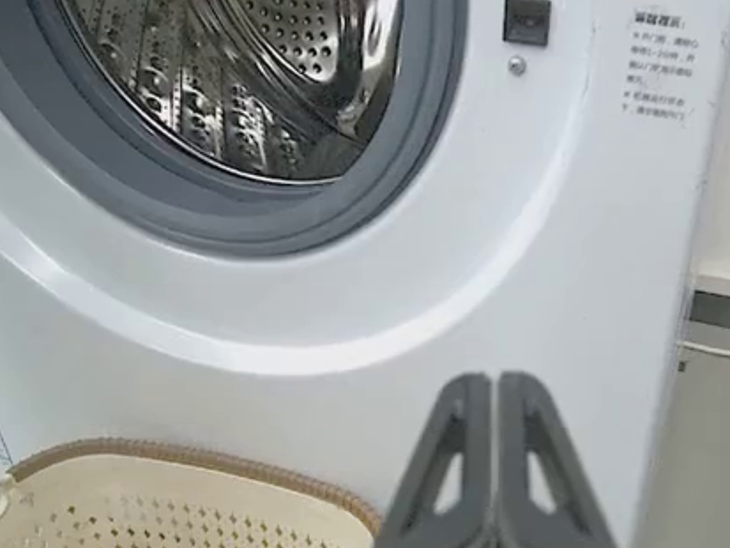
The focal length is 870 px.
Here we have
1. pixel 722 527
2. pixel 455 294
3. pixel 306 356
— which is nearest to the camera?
pixel 455 294

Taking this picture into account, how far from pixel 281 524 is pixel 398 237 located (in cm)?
25.4

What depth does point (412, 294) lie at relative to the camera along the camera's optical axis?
52.2 cm

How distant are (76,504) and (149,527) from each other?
0.183 feet

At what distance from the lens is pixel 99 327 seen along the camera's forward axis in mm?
634

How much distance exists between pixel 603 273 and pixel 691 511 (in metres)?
0.44

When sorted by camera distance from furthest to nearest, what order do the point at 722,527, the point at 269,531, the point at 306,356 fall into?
the point at 722,527 → the point at 269,531 → the point at 306,356

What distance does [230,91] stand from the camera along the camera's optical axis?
0.56m

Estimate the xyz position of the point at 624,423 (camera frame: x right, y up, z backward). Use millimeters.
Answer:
(149, -85, -482)

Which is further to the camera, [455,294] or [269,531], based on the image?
[269,531]

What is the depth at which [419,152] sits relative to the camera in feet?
1.58

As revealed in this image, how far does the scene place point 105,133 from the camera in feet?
1.99

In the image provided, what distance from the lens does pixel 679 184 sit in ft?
1.32

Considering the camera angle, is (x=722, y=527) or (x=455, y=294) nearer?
(x=455, y=294)

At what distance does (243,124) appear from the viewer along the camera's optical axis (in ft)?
1.86

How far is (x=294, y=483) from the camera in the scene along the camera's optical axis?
0.62 m

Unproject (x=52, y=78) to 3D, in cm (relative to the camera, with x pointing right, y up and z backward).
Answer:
(-20.1, 12.6, -60.0)

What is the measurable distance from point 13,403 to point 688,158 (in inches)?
22.39

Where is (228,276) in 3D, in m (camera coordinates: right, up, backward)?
(-0.089, -0.002, -0.584)

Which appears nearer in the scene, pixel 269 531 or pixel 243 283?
pixel 243 283

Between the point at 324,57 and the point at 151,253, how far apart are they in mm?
186

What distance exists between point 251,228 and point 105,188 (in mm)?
109

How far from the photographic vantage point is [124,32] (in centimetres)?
60.2
